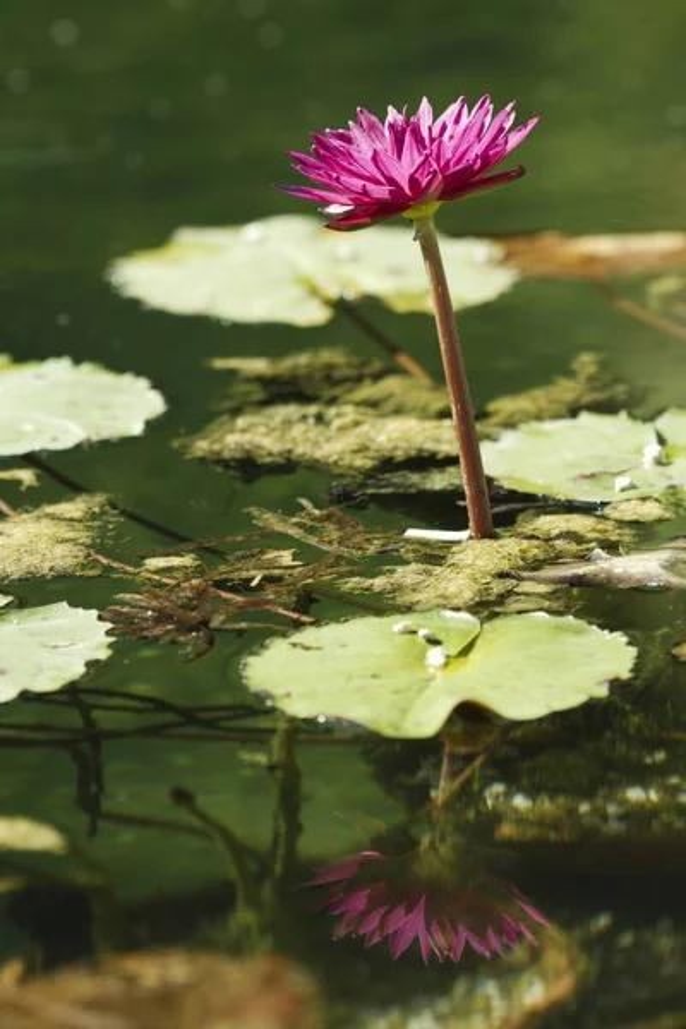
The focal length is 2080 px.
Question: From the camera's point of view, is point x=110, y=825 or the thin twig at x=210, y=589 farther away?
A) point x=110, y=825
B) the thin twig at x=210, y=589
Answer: B)

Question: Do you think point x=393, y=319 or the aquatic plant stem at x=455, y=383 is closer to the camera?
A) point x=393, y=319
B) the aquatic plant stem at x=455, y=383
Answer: B)

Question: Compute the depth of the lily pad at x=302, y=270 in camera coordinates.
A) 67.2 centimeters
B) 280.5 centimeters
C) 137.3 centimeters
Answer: C)

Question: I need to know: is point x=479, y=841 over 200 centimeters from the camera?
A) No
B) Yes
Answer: A)

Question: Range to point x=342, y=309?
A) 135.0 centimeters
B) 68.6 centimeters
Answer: A)

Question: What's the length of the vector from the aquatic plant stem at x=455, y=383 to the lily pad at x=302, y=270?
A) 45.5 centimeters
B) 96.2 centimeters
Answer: A)

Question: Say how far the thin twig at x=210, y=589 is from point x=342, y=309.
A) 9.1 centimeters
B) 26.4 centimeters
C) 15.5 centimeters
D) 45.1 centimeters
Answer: D)

